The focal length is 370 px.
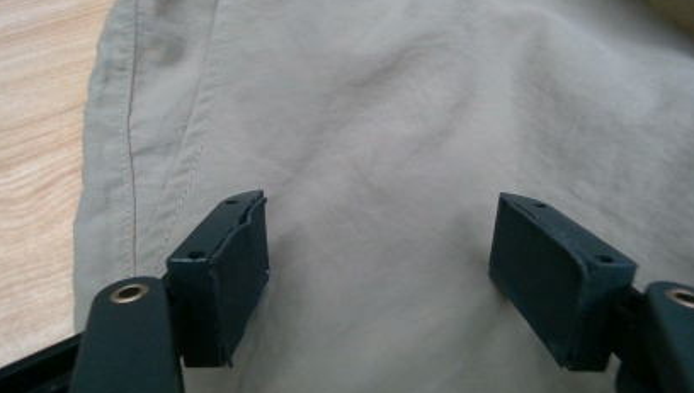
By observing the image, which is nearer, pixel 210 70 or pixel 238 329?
pixel 238 329

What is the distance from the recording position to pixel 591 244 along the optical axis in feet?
0.232

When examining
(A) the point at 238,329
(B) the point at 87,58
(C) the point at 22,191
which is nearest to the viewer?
(A) the point at 238,329

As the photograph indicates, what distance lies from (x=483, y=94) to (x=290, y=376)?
0.362ft

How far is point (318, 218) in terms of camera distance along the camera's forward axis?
0.334ft

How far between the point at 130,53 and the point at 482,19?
0.471ft

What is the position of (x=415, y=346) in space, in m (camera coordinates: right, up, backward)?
(0.016, -0.035, -0.087)

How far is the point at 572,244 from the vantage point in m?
0.071

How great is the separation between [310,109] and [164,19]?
8.4cm

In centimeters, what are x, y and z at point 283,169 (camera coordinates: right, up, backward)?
(-2.0, 0.8, -11.3)

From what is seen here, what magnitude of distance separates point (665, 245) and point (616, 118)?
0.157ft

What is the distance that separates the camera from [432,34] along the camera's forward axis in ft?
0.490

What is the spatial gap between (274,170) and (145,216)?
0.124 feet

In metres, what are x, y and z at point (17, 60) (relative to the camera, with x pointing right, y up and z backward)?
(-0.138, 0.057, -0.152)

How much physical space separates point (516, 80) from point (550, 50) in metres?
0.024

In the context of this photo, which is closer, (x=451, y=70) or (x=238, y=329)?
(x=238, y=329)

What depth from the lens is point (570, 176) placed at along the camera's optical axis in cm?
11.1

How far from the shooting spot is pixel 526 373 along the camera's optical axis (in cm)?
8.4

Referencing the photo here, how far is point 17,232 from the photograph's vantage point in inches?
4.45

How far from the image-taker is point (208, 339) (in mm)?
67

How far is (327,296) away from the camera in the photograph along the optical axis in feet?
0.302

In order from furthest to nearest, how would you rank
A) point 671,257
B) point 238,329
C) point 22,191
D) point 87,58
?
point 87,58
point 22,191
point 671,257
point 238,329

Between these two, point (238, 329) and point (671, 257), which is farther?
point (671, 257)
